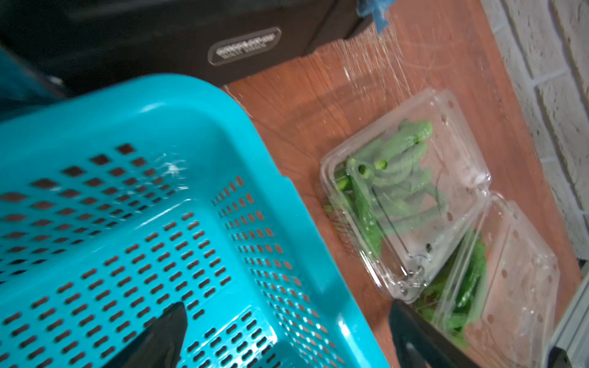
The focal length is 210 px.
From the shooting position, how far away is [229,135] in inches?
3.67

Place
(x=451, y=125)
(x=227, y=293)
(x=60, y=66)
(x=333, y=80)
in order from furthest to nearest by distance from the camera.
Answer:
(x=451, y=125)
(x=333, y=80)
(x=227, y=293)
(x=60, y=66)

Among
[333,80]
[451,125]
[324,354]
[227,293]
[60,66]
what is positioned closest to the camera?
[60,66]

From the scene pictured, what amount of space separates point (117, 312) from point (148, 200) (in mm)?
82

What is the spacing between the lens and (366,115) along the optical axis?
0.253 meters

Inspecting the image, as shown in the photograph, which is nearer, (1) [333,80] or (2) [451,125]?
(1) [333,80]

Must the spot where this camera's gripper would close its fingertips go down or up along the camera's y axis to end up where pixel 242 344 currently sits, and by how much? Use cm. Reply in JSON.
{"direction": "down", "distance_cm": 7.8}

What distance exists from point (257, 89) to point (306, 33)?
0.213 ft

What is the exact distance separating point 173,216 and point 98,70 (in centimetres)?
10.3

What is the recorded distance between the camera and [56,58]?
82 mm

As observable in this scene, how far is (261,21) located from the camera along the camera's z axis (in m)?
0.131

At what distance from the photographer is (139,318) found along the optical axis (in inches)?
6.18

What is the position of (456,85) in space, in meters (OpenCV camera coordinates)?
(0.259, -0.150, 0.320)

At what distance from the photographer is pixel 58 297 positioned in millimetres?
143

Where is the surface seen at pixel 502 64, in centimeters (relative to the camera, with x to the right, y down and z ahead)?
(38.1, -20.9, 36.9)

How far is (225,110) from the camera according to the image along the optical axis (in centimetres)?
9.3

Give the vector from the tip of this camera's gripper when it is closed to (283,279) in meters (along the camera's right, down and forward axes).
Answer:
(-0.005, 0.002, 0.034)

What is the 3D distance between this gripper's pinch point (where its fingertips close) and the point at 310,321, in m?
0.041

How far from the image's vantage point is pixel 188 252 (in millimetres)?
173

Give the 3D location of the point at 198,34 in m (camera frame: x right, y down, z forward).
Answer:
(-0.050, -0.079, 0.112)

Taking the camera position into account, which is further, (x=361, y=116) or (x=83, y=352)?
(x=361, y=116)

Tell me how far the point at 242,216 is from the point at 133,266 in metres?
0.101

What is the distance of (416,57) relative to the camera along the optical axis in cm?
29.4

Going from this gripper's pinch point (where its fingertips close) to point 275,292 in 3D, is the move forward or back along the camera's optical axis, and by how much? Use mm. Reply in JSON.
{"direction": "forward", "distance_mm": 57}

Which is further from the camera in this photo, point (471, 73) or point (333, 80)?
point (471, 73)

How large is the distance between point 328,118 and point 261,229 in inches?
6.40

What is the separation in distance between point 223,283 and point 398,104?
287mm
